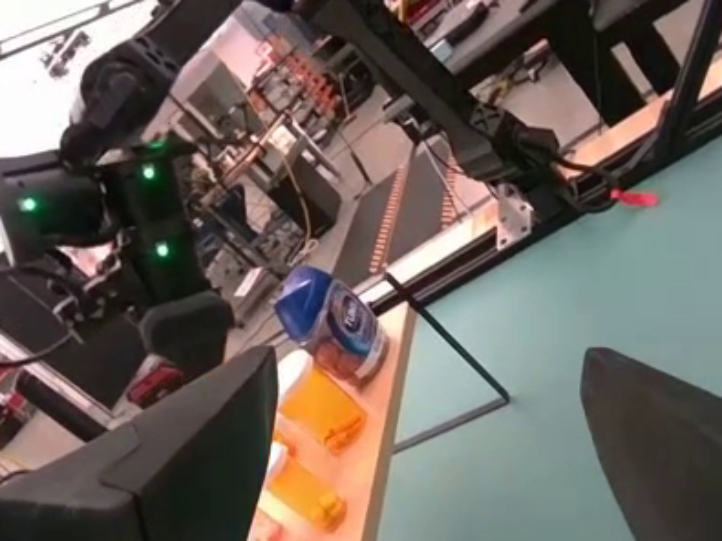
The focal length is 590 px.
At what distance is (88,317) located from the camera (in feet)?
1.428

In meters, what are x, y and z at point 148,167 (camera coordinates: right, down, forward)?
(-0.158, -0.077, 0.444)

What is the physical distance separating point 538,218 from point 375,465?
43.3cm

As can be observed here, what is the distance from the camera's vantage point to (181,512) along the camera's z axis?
0.067 meters

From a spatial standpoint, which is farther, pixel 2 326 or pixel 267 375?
pixel 2 326

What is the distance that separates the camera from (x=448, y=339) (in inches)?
21.07

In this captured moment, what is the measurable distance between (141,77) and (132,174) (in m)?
0.072

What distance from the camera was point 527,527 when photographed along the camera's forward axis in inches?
17.45

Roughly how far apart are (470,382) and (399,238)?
2699 millimetres

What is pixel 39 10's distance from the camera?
354.4 centimetres

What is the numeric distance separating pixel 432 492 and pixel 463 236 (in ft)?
1.348

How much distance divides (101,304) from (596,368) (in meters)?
0.411

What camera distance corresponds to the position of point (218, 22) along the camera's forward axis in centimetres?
48.6

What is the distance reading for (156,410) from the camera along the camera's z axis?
7.8cm

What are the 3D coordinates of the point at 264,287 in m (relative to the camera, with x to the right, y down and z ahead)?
(-0.676, 0.123, 4.184)

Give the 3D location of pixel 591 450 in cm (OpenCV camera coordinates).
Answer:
(17.9, 14.0, 45.2)

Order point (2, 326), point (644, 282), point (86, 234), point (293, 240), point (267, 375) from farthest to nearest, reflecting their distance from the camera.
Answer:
1. point (293, 240)
2. point (2, 326)
3. point (644, 282)
4. point (86, 234)
5. point (267, 375)

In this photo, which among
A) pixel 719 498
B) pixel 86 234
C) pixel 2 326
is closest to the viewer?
pixel 719 498

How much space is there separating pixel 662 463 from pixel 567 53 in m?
1.053

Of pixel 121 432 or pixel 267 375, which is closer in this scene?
pixel 121 432

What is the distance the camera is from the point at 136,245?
0.448 metres

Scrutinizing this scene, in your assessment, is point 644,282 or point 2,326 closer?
point 644,282

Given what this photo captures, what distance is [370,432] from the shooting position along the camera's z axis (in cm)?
41.5
